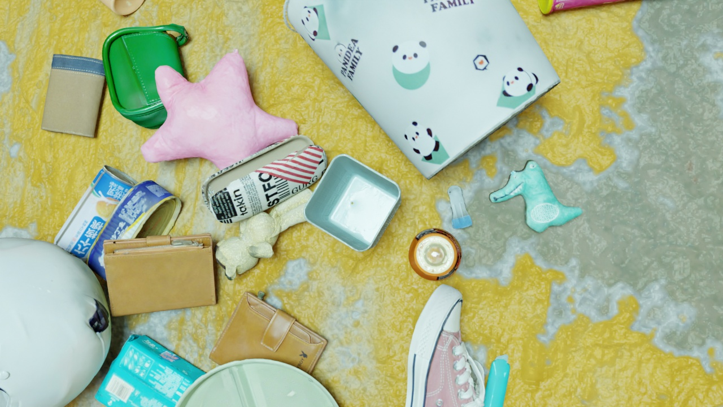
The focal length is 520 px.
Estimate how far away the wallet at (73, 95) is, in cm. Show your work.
Edge pixels: (81, 56), (69, 134)
Physical span ≈ 11.4 cm
Apparent span = √((81 - 69)² + (134 - 56)²) = 79 px
Depth = focal length · physical span / apparent span = 520 · 11.4 / 79 = 75.0 cm
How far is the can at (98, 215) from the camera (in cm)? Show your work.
Edge pixels: (120, 171), (68, 251)
Physical span ≈ 13.4 cm
Apparent span = √((120 - 68)² + (251 - 171)²) = 95 px
Depth = focal length · physical span / apparent span = 520 · 13.4 / 95 = 73.3 cm
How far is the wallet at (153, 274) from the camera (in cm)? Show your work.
Edge pixels: (106, 274), (214, 274)
Physical span ≈ 14.1 cm
Apparent span = 214 - 106 = 108 px
Depth = focal length · physical span / apparent span = 520 · 14.1 / 108 = 67.9 cm
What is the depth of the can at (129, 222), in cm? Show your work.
Edge pixels: (164, 188), (102, 278)
Physical span ≈ 14.8 cm
Apparent span = √((164 - 102)² + (278 - 188)²) = 109 px
Depth = focal length · physical span / apparent span = 520 · 14.8 / 109 = 70.6 cm
